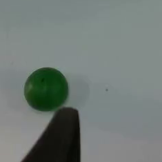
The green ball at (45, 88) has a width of 0.04 meters.
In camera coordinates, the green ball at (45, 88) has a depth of 0.41 meters.
